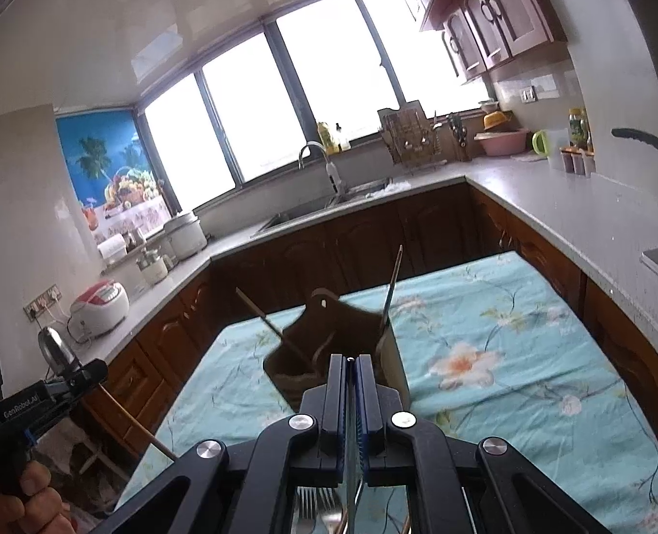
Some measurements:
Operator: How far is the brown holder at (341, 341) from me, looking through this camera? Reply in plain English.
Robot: The brown holder at (341, 341) sits 352 mm from the camera.
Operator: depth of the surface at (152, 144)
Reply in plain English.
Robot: The estimated depth of the surface at (152, 144) from the camera is 2080 mm.
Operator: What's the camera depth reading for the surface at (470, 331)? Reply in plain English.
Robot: The camera is separated from the surface at (470, 331) by 436 mm.
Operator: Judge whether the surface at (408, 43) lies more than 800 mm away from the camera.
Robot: Yep
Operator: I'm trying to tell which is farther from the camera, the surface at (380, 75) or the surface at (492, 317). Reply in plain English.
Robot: Between the surface at (380, 75) and the surface at (492, 317), the greater distance from the camera belongs to the surface at (380, 75).
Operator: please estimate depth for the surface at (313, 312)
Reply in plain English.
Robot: The distance between the lens and the surface at (313, 312) is 356 mm.
